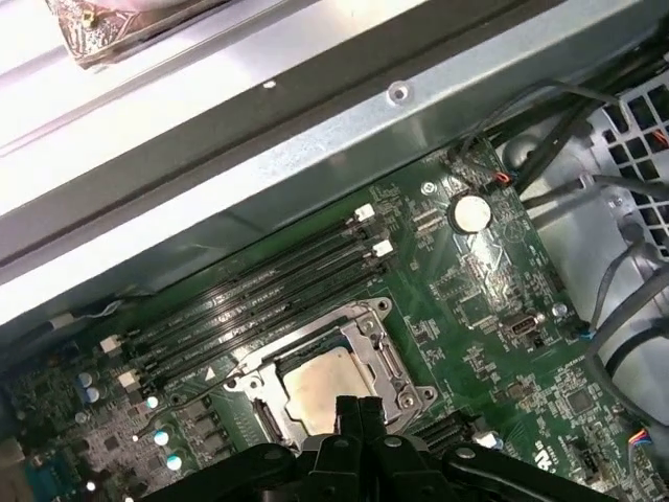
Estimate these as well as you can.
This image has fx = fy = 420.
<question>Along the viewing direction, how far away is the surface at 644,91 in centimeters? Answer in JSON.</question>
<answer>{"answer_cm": 20.0}</answer>
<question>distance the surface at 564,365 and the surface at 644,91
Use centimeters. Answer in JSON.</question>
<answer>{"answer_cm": 14.7}</answer>
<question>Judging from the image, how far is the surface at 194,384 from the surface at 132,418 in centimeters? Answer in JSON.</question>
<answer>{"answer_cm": 4.0}</answer>
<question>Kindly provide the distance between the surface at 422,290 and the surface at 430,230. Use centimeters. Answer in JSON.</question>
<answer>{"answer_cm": 3.3}</answer>
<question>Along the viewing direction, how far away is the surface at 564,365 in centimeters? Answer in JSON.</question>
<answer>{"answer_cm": 23.2}</answer>
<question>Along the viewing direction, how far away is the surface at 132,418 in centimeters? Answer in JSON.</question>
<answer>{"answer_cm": 22.7}</answer>
